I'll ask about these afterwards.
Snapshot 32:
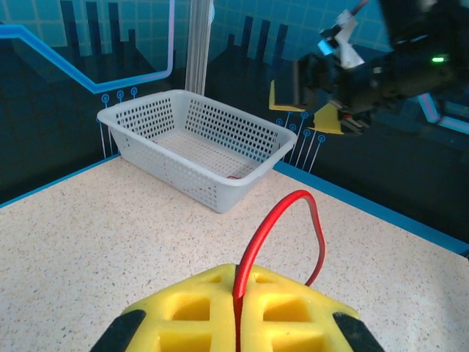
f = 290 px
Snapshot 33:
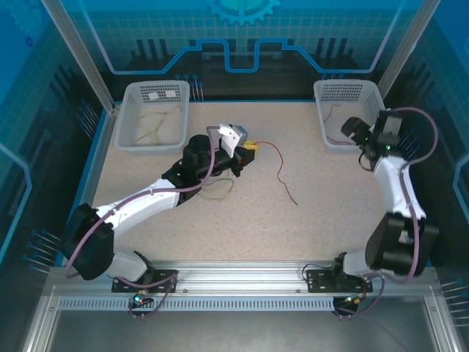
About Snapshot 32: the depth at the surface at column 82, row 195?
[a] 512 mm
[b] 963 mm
[a]
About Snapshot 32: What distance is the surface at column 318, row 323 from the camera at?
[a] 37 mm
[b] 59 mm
[b]
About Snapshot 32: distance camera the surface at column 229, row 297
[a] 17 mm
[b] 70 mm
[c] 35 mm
[b]
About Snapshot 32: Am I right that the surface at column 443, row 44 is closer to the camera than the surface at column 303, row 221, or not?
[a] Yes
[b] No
[a]
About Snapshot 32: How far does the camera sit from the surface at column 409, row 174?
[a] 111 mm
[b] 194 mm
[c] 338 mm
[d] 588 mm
[d]
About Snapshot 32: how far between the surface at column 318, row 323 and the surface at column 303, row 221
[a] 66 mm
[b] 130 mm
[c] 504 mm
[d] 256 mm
[c]
